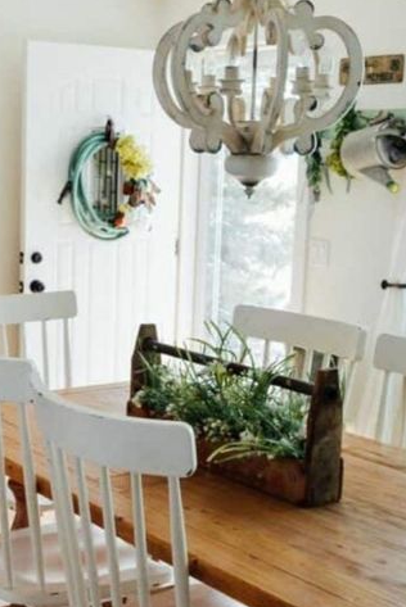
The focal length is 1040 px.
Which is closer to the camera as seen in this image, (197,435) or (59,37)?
(197,435)

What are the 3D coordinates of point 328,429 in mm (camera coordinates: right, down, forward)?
(268, 270, 2238)

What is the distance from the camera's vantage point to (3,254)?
512 centimetres

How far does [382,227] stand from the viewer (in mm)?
4340

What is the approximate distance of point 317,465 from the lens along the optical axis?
224 centimetres

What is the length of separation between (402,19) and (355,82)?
2117 mm

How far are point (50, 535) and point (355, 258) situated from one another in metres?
2.16

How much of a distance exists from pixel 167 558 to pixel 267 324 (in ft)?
4.83

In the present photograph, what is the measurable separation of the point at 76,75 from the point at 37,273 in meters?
0.97

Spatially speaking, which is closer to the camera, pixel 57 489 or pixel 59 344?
pixel 57 489

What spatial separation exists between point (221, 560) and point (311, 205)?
9.61 feet

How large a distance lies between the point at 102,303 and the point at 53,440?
10.8 feet

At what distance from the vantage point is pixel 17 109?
508 cm

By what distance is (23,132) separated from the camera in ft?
16.2

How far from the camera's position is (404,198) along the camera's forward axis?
4.19m

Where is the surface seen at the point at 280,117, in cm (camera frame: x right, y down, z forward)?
(17, -40, 227)

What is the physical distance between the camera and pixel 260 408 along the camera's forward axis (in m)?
2.40

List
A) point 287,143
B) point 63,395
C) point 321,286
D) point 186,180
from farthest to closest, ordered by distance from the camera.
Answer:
1. point 186,180
2. point 321,286
3. point 63,395
4. point 287,143

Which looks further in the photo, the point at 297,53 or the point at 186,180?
the point at 186,180

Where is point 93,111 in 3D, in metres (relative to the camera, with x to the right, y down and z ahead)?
(-0.54, -0.94, 5.12)

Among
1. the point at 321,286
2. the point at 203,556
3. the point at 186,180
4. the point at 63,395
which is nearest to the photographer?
the point at 203,556

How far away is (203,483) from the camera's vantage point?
2.41 m

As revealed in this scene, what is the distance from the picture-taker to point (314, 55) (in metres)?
2.28
